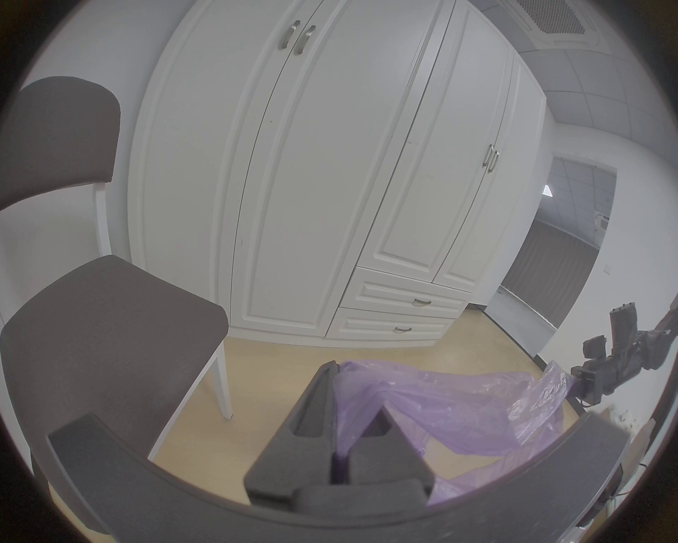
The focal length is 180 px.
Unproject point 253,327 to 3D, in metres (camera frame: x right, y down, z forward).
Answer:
(-0.340, 0.220, 0.670)

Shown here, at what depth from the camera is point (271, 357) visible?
0.686 m

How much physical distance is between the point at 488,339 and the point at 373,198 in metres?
1.890

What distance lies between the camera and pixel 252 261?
0.544m

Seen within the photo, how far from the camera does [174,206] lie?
1.307 ft

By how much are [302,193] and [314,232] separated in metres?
0.122

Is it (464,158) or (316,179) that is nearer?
(316,179)

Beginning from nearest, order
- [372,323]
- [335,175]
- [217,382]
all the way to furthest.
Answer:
[217,382] < [335,175] < [372,323]

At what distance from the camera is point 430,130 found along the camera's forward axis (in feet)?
1.505

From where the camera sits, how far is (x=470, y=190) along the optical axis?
23.43 inches

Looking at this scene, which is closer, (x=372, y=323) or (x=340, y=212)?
(x=340, y=212)

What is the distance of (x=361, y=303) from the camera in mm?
732

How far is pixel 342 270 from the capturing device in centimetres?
63.8

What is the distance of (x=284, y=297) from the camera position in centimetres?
63.7

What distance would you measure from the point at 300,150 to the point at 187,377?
1.728 feet

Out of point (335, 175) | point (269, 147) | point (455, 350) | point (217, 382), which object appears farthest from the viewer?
point (455, 350)

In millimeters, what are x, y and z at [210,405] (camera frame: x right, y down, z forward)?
(-407, 423, 422)

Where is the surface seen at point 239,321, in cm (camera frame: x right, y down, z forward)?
(-38.2, 19.1, 64.3)

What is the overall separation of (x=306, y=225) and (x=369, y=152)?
283 millimetres

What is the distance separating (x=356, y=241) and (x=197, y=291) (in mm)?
579

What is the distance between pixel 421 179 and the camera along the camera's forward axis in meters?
0.537

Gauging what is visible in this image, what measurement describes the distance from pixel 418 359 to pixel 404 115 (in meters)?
1.142
